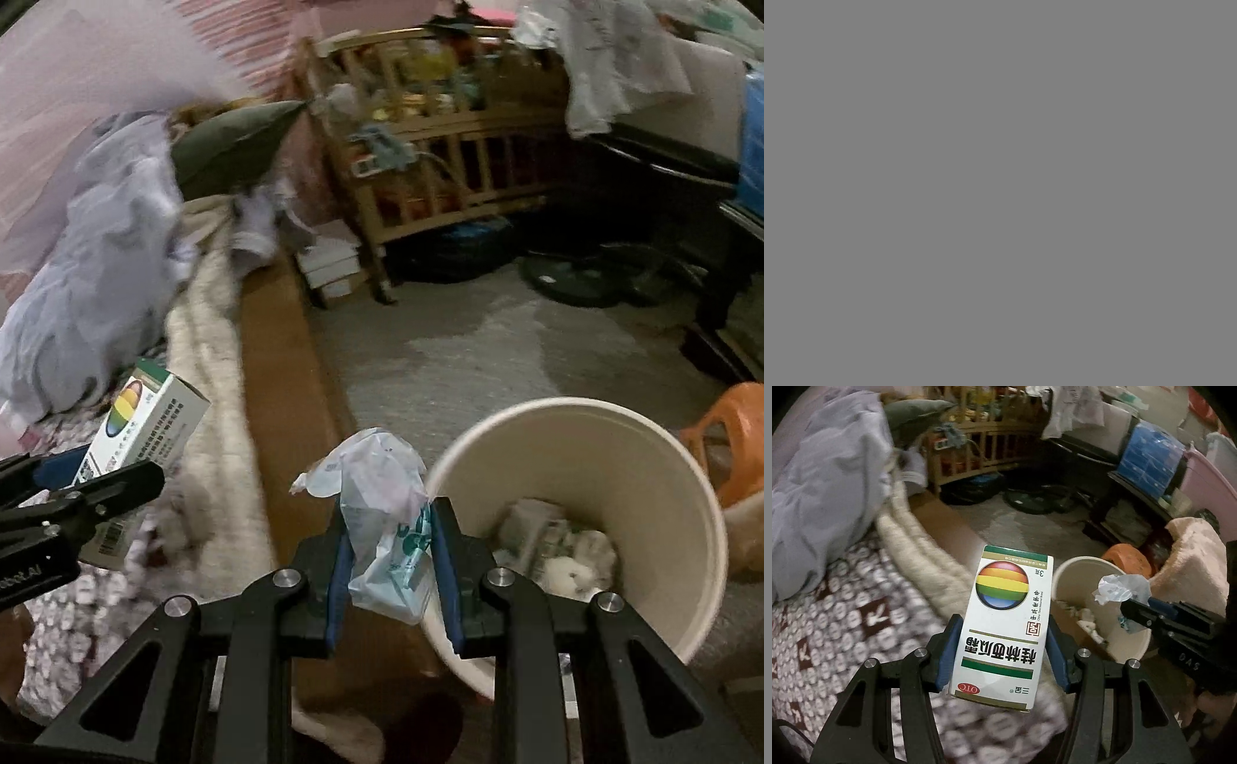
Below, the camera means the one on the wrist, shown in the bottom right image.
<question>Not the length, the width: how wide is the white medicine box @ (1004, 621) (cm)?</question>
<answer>around 4.9 cm</answer>
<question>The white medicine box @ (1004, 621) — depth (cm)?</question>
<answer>around 10.2 cm</answer>
